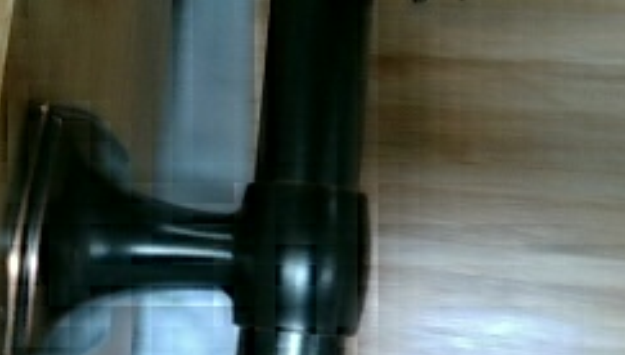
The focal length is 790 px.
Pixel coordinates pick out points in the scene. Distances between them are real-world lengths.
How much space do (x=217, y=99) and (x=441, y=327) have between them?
9.0 cm

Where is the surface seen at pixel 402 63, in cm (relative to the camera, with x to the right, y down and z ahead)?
(2.5, -3.2, 22.4)

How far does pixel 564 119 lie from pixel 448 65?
34 mm

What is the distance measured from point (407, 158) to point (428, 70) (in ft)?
0.08

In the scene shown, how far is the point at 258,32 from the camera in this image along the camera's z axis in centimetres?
23.1

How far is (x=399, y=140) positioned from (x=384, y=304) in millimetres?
45

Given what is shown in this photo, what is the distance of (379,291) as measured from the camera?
219mm

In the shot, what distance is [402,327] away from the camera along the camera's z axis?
0.714 ft

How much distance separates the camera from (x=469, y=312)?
0.22m

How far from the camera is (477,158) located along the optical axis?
220 millimetres

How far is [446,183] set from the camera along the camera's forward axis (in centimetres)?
22.0

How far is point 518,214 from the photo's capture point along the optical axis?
217 millimetres

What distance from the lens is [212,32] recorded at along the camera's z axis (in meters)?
0.23

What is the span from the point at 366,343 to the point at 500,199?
53 millimetres

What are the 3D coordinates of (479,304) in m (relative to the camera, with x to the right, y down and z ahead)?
(0.044, 0.034, 0.217)

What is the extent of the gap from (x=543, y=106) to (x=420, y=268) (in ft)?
0.18

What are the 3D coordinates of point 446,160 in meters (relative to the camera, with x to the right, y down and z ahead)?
(0.037, -0.005, 0.220)

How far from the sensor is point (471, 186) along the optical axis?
21.9cm
